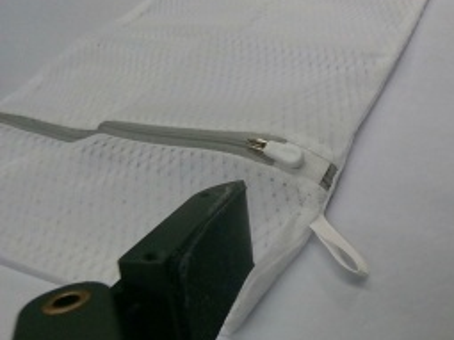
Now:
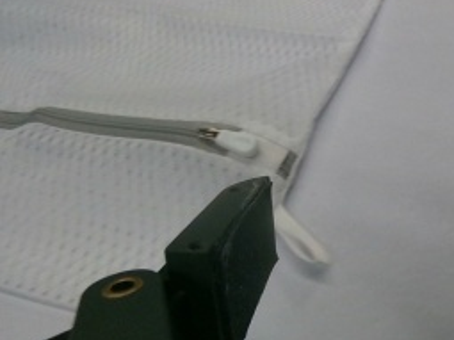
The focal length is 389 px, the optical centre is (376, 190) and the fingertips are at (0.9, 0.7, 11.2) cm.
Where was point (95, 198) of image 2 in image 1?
[150, 201]
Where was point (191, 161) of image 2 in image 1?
[240, 169]
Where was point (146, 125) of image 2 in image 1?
[200, 135]
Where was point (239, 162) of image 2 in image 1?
[285, 173]
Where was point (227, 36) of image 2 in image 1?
[273, 52]
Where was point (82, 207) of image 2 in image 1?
[139, 209]
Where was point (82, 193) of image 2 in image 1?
[139, 196]
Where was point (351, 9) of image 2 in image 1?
[391, 25]
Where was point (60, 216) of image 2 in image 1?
[120, 217]
